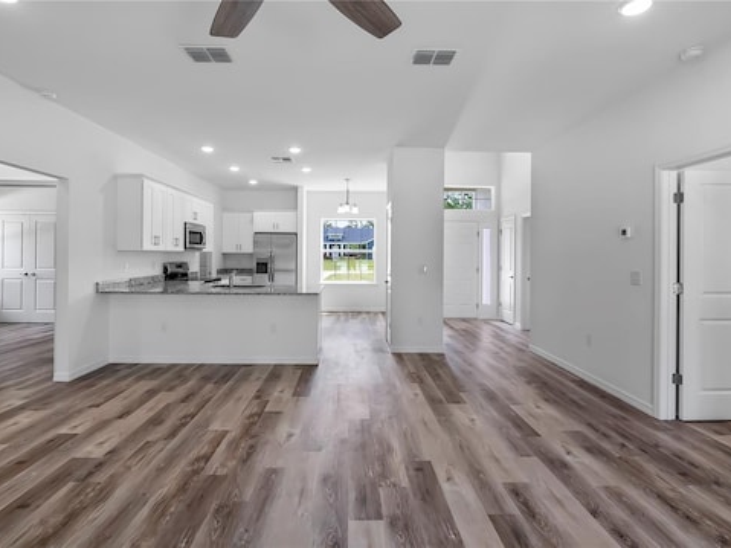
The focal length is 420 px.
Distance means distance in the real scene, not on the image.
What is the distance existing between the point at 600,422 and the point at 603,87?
9.14 feet

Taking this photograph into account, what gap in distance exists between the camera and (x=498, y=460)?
103 inches

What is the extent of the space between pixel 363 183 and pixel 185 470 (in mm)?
6538

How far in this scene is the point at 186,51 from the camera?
2.88 metres

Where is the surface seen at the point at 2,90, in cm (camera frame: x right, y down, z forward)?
(-291, -147, 331)

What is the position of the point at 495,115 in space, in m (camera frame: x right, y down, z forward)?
(1.34, -1.65, 4.34)

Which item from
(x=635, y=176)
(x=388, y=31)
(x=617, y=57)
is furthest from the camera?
(x=635, y=176)

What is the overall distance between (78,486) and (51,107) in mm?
3428

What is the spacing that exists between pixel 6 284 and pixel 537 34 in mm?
9182

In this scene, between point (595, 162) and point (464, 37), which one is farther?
point (595, 162)

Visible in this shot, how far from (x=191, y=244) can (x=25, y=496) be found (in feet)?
15.7

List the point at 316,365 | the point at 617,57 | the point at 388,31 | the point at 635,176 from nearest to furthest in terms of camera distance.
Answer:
the point at 388,31 < the point at 617,57 < the point at 635,176 < the point at 316,365

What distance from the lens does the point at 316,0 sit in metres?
2.35

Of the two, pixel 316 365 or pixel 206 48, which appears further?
pixel 316 365

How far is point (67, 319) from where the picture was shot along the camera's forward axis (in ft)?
14.0

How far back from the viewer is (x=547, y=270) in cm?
528

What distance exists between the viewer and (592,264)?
169 inches

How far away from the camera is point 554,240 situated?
5.08 metres

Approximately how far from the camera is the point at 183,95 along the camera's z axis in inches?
144

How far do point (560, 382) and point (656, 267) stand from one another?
60.1 inches

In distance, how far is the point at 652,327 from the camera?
138 inches

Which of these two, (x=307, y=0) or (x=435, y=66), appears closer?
(x=307, y=0)

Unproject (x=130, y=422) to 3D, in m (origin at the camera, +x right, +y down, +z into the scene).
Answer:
(-1.80, 1.13, 3.18)
